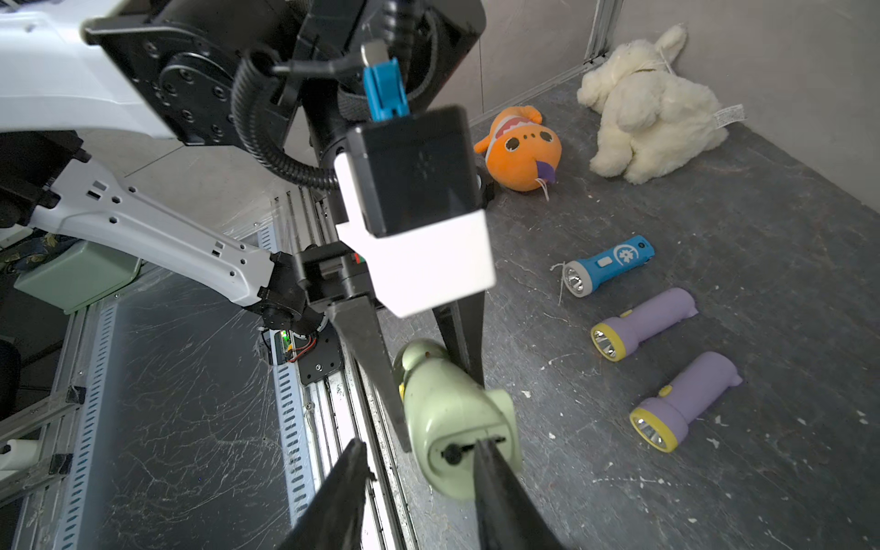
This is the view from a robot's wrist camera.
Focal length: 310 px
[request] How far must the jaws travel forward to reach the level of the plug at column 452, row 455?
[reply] ~0.9 cm
